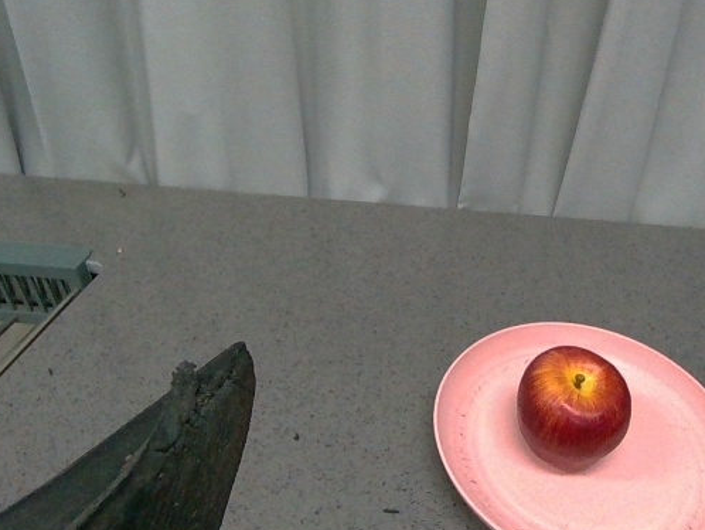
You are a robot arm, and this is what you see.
Prompt: Camera's-eye view: which sideways move, left or right, would carry the gripper clear of the apple?
Options: right | left
Response: left

Prompt: Someone sharing the camera's viewpoint is told to glance toward the apple. With 12 o'clock straight ahead, should they glance nearer 3 o'clock or 9 o'clock?
Options: 3 o'clock | 9 o'clock
Response: 3 o'clock

